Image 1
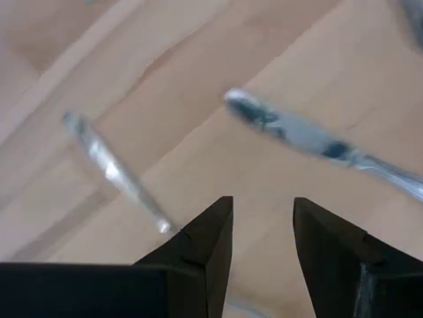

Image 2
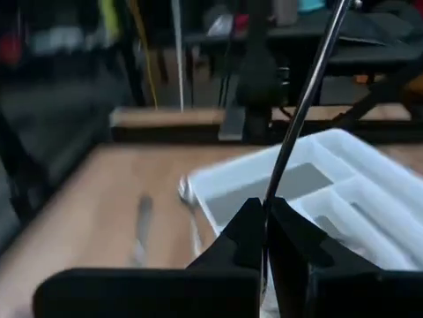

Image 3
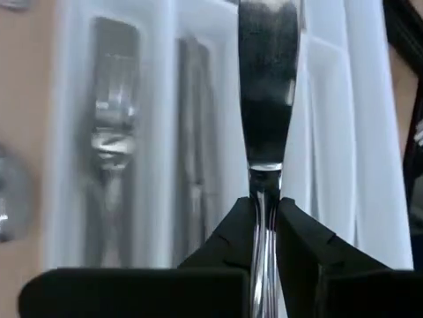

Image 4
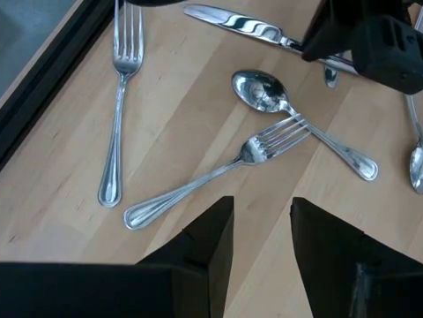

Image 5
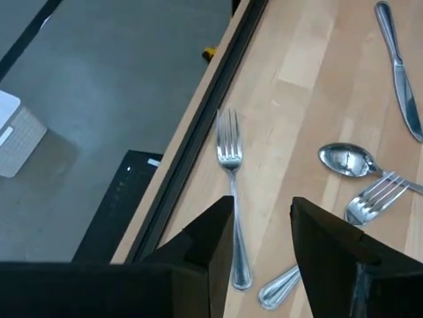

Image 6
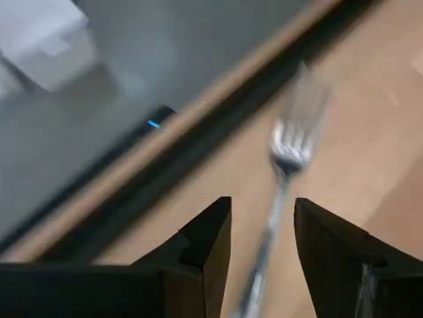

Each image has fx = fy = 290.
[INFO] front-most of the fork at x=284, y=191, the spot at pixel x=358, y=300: the spot at pixel x=358, y=300
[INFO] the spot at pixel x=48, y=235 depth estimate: 6.5 inches
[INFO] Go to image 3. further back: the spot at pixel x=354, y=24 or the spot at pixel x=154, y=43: the spot at pixel x=354, y=24
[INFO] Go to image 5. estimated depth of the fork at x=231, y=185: 12.4 inches
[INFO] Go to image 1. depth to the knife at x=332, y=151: 8.1 inches
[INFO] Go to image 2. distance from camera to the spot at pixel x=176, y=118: 28.9 inches
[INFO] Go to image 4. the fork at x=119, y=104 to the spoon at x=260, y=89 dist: 5.4 inches
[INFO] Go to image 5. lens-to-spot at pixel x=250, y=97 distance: 14.0 inches
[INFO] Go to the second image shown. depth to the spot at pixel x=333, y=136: 20.3 inches
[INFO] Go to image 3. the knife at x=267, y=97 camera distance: 3.3 inches
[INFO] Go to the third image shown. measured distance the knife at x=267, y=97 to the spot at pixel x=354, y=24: 12.1 inches
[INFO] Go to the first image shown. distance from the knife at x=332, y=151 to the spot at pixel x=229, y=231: 5.7 inches
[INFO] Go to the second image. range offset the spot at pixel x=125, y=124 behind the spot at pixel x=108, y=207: 9.4 inches
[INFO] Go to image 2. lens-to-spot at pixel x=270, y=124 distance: 23.5 inches
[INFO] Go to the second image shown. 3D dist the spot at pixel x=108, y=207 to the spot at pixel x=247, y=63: 13.9 inches
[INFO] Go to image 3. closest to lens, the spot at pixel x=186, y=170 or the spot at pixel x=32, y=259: the spot at pixel x=32, y=259
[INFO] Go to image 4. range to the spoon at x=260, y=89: 11.2 inches
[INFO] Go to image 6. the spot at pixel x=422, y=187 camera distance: 7.0 inches
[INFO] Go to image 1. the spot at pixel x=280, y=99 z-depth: 7.9 inches
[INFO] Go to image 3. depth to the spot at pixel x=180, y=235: 7.9 inches
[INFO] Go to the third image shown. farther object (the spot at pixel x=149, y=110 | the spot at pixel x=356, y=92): the spot at pixel x=356, y=92
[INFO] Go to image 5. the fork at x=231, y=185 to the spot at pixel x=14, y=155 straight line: 47.4 inches
